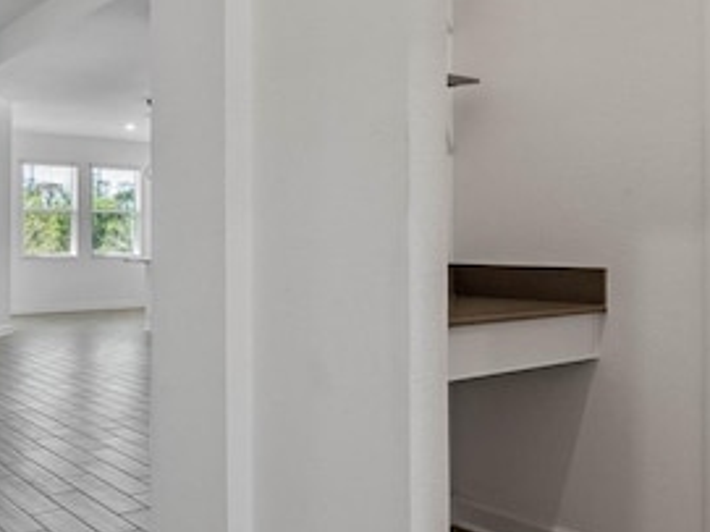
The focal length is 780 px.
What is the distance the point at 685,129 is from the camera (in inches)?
97.8

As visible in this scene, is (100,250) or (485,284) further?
(100,250)

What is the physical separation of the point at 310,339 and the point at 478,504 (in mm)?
1390

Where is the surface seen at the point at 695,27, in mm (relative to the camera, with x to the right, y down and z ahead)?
(978, -703, 2439)

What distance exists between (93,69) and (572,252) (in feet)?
19.0

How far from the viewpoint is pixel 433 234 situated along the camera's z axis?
1.78m

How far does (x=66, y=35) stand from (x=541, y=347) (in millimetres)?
4948

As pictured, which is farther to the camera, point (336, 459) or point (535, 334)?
point (535, 334)

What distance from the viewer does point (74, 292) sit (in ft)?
36.9

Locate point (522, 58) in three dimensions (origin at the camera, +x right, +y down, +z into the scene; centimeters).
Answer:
(58, -74, 289)

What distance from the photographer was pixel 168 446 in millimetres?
2331

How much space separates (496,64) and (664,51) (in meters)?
0.61

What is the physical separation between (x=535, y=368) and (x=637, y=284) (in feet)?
1.35

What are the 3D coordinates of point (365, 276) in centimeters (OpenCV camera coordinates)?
(1, 2, 184)

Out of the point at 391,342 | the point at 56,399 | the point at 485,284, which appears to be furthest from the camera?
the point at 56,399

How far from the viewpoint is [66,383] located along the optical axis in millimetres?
5637

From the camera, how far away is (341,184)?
1.89m

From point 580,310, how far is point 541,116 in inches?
28.3

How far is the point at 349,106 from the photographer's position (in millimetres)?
1868

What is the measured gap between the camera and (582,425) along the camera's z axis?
2.75 metres

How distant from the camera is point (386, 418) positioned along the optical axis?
1.80 metres

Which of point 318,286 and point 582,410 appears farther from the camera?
point 582,410

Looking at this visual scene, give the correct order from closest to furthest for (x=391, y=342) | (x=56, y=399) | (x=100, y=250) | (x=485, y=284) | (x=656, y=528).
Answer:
1. (x=391, y=342)
2. (x=656, y=528)
3. (x=485, y=284)
4. (x=56, y=399)
5. (x=100, y=250)
